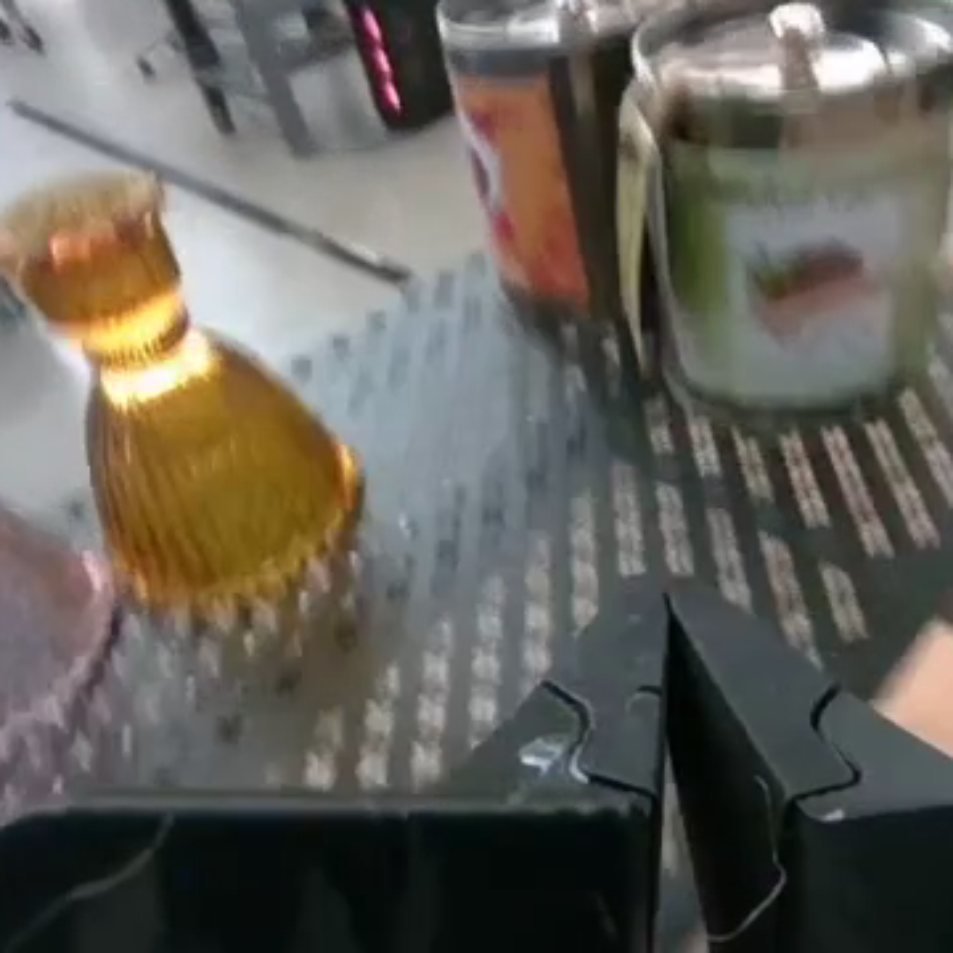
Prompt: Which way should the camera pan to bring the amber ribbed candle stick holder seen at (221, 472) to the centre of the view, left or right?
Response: Left.

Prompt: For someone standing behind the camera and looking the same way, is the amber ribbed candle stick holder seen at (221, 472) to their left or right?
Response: Left.

